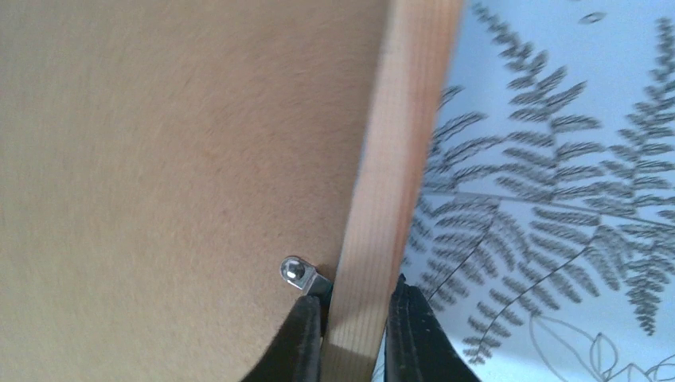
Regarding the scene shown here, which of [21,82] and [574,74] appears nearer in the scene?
[574,74]

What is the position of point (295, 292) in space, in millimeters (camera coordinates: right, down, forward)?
(-14, 31, 108)

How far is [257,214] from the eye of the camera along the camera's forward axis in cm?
10.8

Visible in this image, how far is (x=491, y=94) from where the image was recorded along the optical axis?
0.091m

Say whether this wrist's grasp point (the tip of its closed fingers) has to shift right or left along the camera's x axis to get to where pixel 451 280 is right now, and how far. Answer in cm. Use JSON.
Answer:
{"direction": "right", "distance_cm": 3.1}

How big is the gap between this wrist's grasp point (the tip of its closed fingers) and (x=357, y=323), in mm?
26

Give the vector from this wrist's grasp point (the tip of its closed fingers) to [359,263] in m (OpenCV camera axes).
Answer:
(0.003, -0.016, -0.008)

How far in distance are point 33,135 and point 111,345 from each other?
8.3 centimetres

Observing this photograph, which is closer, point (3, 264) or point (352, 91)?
point (352, 91)

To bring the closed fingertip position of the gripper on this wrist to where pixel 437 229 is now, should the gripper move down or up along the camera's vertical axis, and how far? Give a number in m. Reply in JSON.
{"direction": "up", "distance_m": 0.024}

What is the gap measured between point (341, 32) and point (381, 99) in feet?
0.085

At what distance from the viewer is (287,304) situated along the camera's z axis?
0.109 m

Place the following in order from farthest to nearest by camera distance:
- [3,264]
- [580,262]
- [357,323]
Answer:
[3,264]
[580,262]
[357,323]

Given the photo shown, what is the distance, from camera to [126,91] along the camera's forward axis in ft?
0.374

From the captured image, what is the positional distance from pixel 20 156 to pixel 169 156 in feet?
0.210

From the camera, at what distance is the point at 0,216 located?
0.433 feet

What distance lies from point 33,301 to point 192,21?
12.5 centimetres

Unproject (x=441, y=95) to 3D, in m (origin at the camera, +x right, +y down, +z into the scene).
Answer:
(0.028, -0.027, 0.094)

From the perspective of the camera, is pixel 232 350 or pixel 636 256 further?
pixel 232 350

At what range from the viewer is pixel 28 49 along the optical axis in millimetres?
120

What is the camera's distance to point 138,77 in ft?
0.369

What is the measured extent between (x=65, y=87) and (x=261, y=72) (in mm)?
74

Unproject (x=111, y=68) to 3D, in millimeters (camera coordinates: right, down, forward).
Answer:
(-77, -42, 114)

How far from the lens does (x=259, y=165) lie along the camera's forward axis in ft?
0.350

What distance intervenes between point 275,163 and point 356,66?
37 millimetres

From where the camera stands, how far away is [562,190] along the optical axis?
90 mm

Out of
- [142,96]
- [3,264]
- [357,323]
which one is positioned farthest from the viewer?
[3,264]
